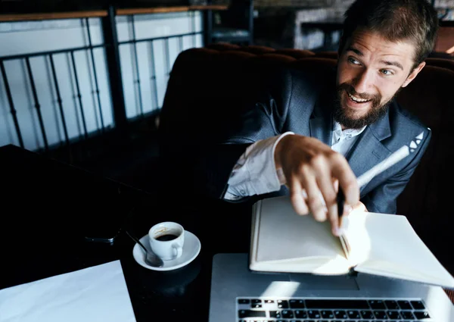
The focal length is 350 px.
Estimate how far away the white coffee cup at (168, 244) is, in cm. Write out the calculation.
Edges: (166, 221), (166, 261)
True span parallel to the image plane ≈ 9.3 cm
Span in the image = 261 - 221 = 40 px
Distance = focal length * true span / span in the image = 350 * 9.3 / 40 = 81.4 cm
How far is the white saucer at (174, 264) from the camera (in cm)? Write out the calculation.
Edges: (132, 255), (201, 248)
True span parallel to the image plane ≈ 16.5 cm
Span in the image = sqrt((201 - 132)^2 + (255 - 248)^2) = 69 px
Distance = focal length * true span / span in the image = 350 * 16.5 / 69 = 83.7 cm
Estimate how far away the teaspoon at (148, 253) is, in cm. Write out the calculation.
Edges: (124, 232), (163, 265)
True span parallel to the image plane ≈ 11.7 cm
Span in the image = sqrt((163 - 124)^2 + (265 - 232)^2) = 51 px
Distance = focal length * true span / span in the image = 350 * 11.7 / 51 = 80.3 cm
